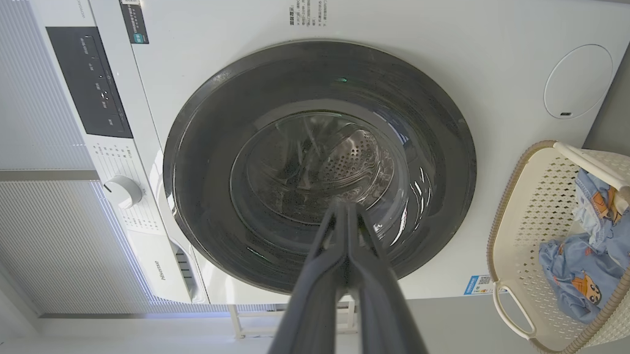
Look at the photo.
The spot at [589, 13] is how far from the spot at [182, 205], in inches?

24.4

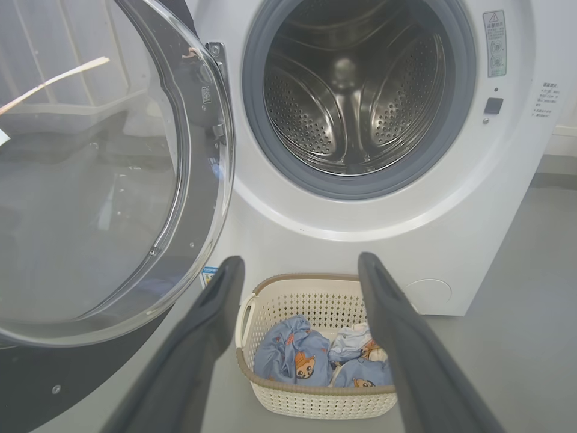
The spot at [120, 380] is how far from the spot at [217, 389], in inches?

6.9

